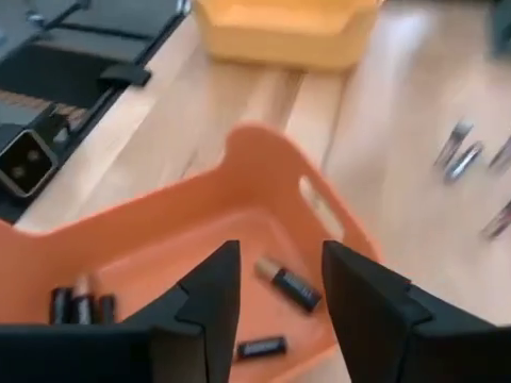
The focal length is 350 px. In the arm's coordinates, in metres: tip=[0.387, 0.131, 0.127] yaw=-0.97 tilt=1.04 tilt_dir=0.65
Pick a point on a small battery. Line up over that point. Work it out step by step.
Small battery: at (268, 346)
Spot straight below the gripper: (284, 357)
Gap right in the picture ≈ -0.009 m
Gap up in the picture ≈ 0.005 m
Picture right, in the arm's axes = (cos(yaw), sin(yaw)) = (cos(-0.97), sin(-0.97)) = (0.565, -0.825)
Picture up, in the arm's axes = (-sin(yaw), cos(yaw)) = (0.825, 0.565)
Move = gap right × picture right + gap up × picture up = -0.009 × (0.565, -0.825) + 0.005 × (0.825, 0.565) = (-0.001, 0.010) m
Target = tip + move = (0.387, 0.131) + (-0.001, 0.010) = (0.386, 0.141) m
Length of the move = √((-0.001)² + 0.010²) = 0.010 m
Already lined up (within 0.02 m)? 0.010 < 0.02, so yes
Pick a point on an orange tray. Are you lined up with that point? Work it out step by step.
Orange tray: at (141, 243)
Spot straight below the gripper: (284, 357)
Gap right in the picture ≈ -0.099 m
Gap up in the picture ≈ 0.075 m
Picture right, in the arm's axes = (cos(yaw), sin(yaw)) = (cos(-0.97), sin(-0.97)) = (0.565, -0.825)
Picture up, in the arm's axes = (-sin(yaw), cos(yaw)) = (0.825, 0.565)
Move = gap right × picture right + gap up × picture up = -0.099 × (0.565, -0.825) + 0.075 × (0.825, 0.565) = (0.006, 0.124) m
Target = tip + move = (0.387, 0.131) + (0.006, 0.124) = (0.393, 0.255) m
Length of the move = √(0.006² + 0.124²) = 0.124 m
Lined up (within 0.02 m)? 0.124 ≥ 0.02, so no
